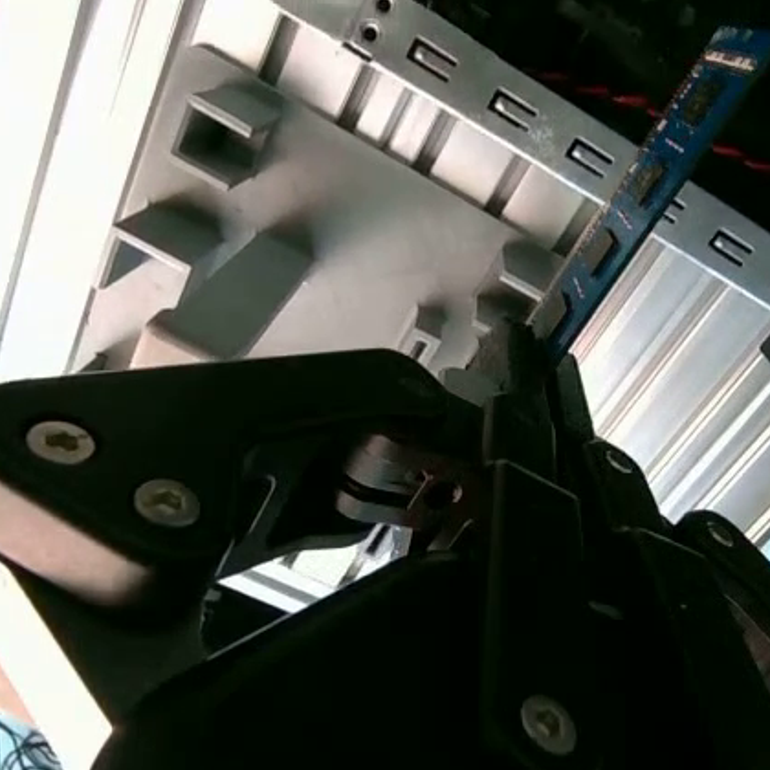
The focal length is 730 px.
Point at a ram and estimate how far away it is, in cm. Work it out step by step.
Pixel: (653, 162)
Edges: (550, 335), (753, 30)
Size in the image = √((753 - 550)² + (335 - 30)²) = 366 px
Physical size ≈ 7.0 cm
Depth = focal length · physical size / size in the image = 730 · 7.0 / 366 = 14.0 cm
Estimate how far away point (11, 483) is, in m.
0.070
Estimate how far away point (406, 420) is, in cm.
11.0
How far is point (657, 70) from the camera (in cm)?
18.2
